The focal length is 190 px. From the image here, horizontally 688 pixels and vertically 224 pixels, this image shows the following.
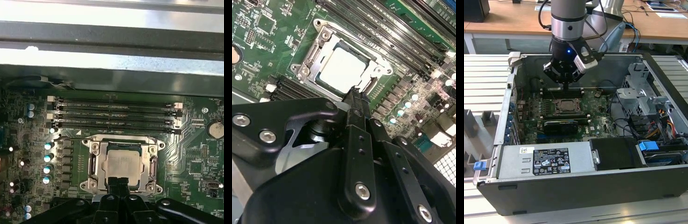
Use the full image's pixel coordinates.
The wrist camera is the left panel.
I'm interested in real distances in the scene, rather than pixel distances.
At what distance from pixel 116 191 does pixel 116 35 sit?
0.101m

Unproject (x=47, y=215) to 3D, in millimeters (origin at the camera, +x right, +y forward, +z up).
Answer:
(-34, 95, -54)

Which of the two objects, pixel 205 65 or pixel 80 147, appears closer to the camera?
pixel 205 65

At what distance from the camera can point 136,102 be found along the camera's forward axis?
22.9 cm

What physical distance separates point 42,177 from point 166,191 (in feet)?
0.508

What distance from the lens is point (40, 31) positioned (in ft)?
0.256

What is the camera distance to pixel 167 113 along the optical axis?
227 millimetres

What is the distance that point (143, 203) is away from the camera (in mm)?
106

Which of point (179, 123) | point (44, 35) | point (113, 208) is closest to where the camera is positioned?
point (44, 35)

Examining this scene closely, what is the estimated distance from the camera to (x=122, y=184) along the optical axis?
0.457 ft

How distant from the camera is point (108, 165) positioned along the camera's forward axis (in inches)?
8.71

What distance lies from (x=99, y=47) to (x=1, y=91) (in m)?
0.194

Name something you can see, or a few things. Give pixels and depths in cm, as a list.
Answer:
- cpu cover [151,161]: 22.5 cm
- circuit board [195,154]: 23.3 cm

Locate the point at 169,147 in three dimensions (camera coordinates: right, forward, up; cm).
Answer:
(7.1, 23.1, -4.4)

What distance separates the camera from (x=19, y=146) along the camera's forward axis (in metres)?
0.224

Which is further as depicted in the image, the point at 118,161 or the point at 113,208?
the point at 118,161

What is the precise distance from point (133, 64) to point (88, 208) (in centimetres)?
8.4

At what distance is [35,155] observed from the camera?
225 millimetres
